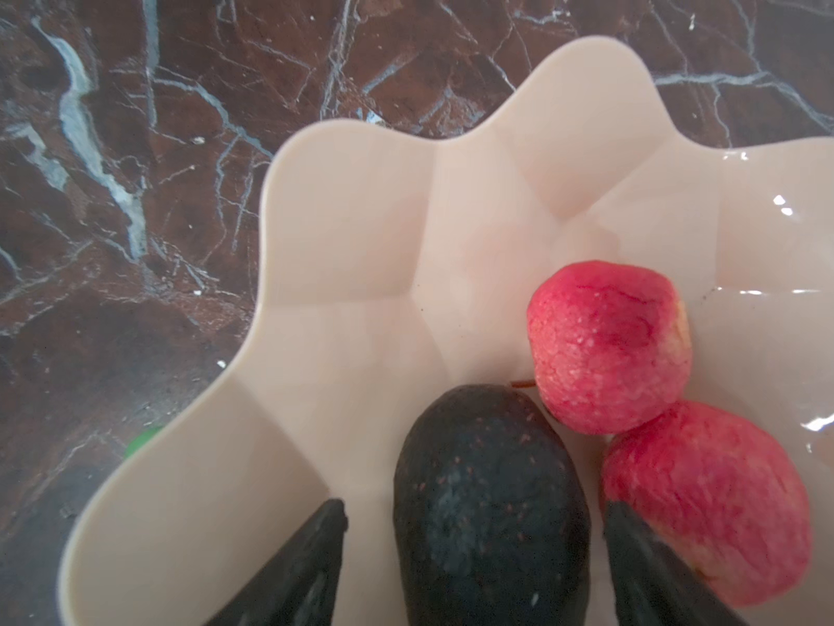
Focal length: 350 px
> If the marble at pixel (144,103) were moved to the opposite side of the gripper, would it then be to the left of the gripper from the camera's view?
no
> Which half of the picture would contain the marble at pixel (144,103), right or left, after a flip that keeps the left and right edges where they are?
left
